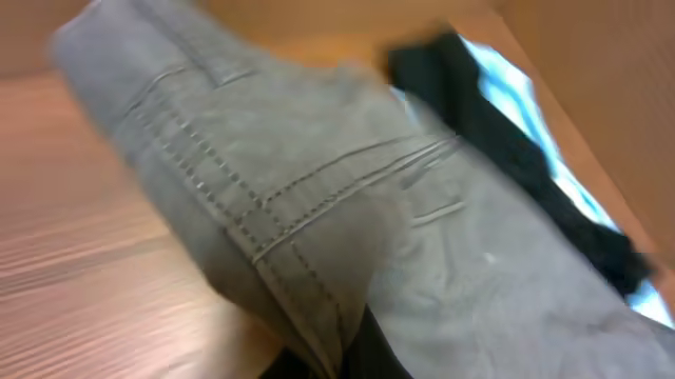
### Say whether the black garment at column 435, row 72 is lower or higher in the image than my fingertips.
higher

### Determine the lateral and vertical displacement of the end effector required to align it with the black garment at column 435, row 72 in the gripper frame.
10.2 cm right; 3.4 cm up

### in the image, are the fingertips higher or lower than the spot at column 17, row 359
higher

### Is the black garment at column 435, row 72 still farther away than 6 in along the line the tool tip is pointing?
yes

